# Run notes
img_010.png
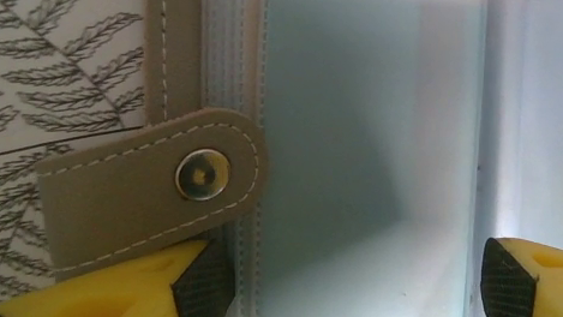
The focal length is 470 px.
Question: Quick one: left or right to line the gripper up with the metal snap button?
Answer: left

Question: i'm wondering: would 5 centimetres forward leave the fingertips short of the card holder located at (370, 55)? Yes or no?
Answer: no

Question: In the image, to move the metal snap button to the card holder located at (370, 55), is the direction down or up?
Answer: up

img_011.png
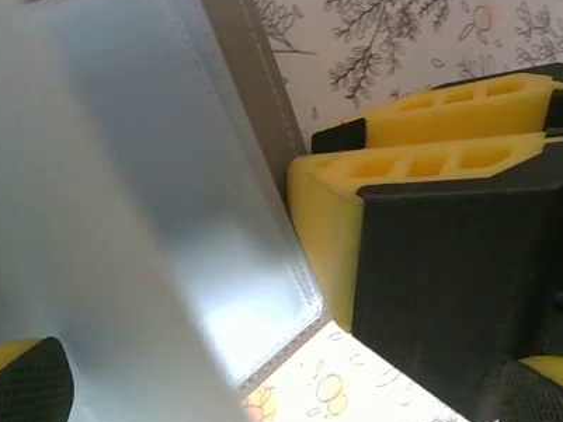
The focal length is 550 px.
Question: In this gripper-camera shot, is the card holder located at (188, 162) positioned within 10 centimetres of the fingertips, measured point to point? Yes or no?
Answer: yes

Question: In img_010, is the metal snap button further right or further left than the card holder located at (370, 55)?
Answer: left

